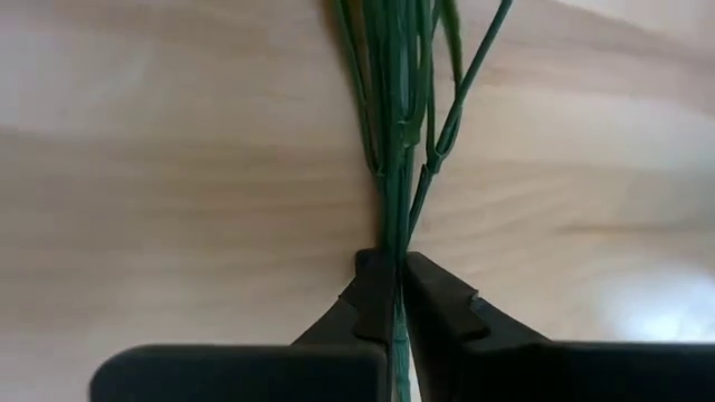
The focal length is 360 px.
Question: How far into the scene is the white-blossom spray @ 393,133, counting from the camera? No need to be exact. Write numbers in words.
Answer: one hundred two millimetres

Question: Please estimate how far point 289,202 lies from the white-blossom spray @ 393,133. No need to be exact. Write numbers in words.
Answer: thirty-six millimetres

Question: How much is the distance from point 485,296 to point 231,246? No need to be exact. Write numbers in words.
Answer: one hundred nine millimetres

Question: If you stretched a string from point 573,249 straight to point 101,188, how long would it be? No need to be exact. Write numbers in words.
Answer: one hundred eighty-five millimetres

